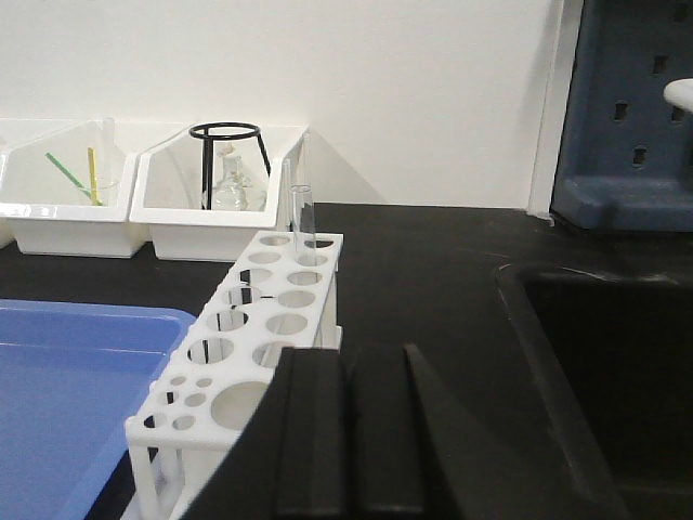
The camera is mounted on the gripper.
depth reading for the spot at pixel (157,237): 0.583 m
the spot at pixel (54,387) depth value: 0.397 m
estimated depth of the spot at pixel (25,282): 0.552 m
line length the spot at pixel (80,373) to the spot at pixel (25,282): 0.198 m
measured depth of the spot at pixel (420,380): 0.100 m
